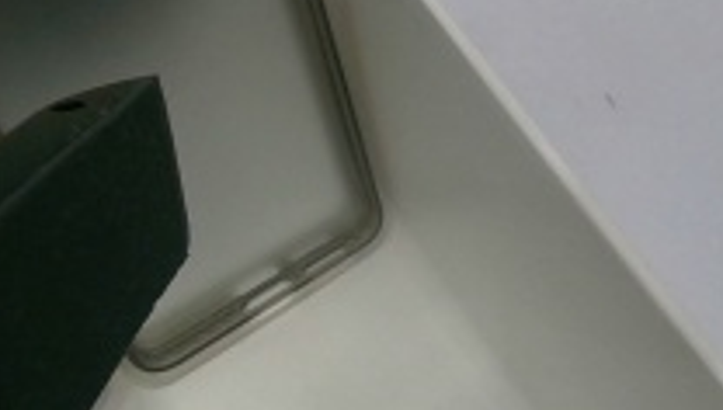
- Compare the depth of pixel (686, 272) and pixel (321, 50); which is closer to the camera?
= pixel (321, 50)
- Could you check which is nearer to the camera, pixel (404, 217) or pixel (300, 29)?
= pixel (300, 29)
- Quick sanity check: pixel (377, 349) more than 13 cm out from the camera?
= Yes.
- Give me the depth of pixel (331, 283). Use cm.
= 23.1
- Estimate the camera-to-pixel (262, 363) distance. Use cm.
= 22.0
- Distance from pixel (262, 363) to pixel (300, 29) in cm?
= 9.2
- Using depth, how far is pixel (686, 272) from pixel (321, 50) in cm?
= 13.6
